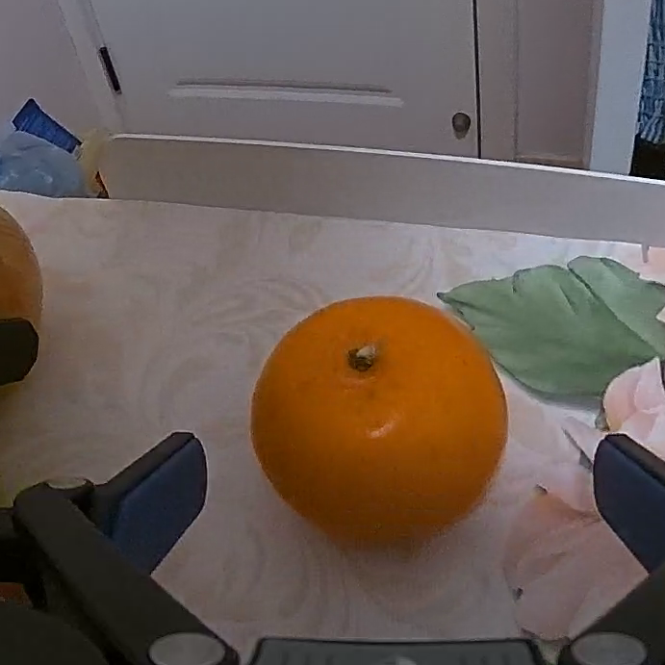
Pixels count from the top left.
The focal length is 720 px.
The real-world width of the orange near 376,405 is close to 6 cm.
